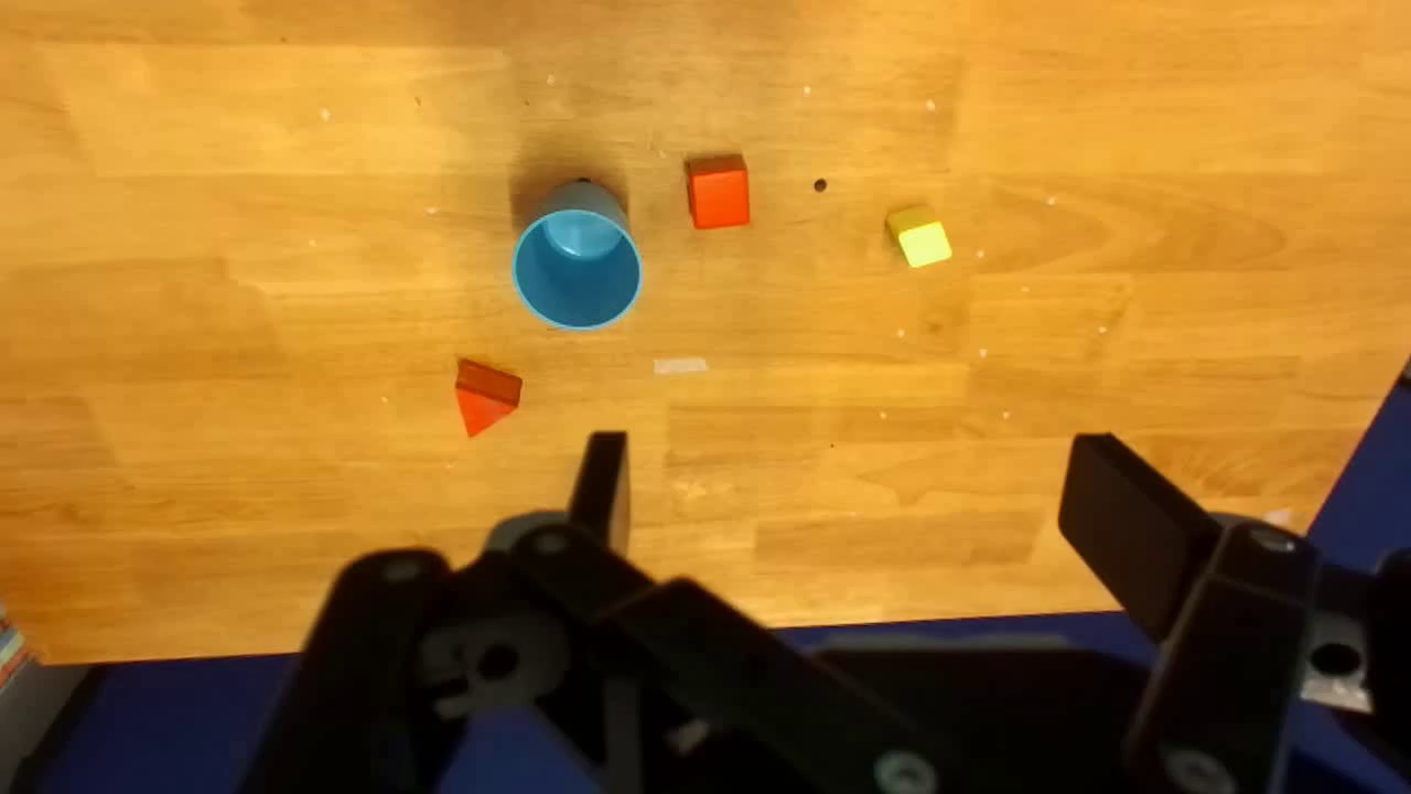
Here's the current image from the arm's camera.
A cursor meant for the yellow block at pixel (913, 224) was placed on the light-blue cup by mistake. Which direction, as seen in this photo, corrects it: right or left?
[A] right [B] left
A
Would pulling the yellow block at pixel (913, 224) toward the light-blue cup mean dragging it to the left in the image?
[A] yes [B] no
A
Printing this photo line by line beginning at the top, would the yellow block at pixel (913, 224) start printing later than the orange-red block at pixel (487, 387)?
[A] no [B] yes
A
After a quarter turn clockwise of the image, which of the yellow block at pixel (913, 224) or the orange-red block at pixel (487, 387) lies closer to the right edge?
[A] the yellow block [B] the orange-red block
A
When the orange-red block at pixel (487, 387) is pulled away from the red block at pixel (718, 189), which side of the orange-red block at pixel (487, 387) goes first, left or right?
[A] right [B] left
B
